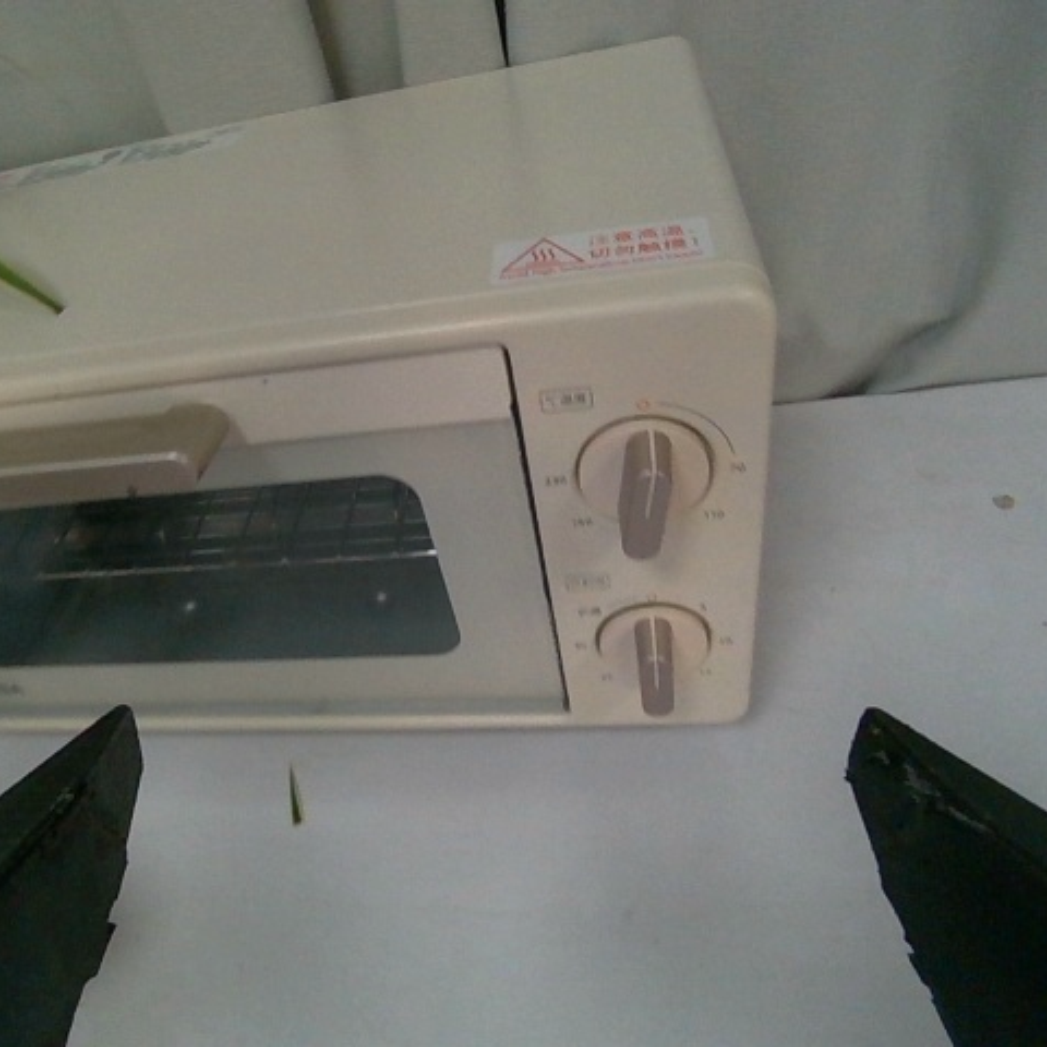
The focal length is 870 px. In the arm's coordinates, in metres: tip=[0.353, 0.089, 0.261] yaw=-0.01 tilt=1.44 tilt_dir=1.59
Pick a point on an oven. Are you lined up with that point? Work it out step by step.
Oven: pixel (254, 393)
Where the gripper would land, going straight down: below the image
Gap right in the image ≈ -0.055 m
Gap up in the image ≈ 0.141 m
Image right, in the arm's axes = (cos(yaw), sin(yaw)) = (cos(-0.01), sin(-0.01)) = (1.000, -0.010)
Image up, in the arm's axes = (-sin(yaw), cos(yaw)) = (0.010, 1.000)
Move = gap right · image right + gap up · image up = -0.055 · (1.000, -0.010) + 0.141 · (0.010, 1.000) = (-0.054, 0.142) m
Target = tip + move = (0.353, 0.089) + (-0.054, 0.142) = (0.299, 0.231) m
Length of the move = √((-0.054)² + 0.142²) = 0.152 m
Lined up (within 0.02 m)? 0.152 ≥ 0.02, so no
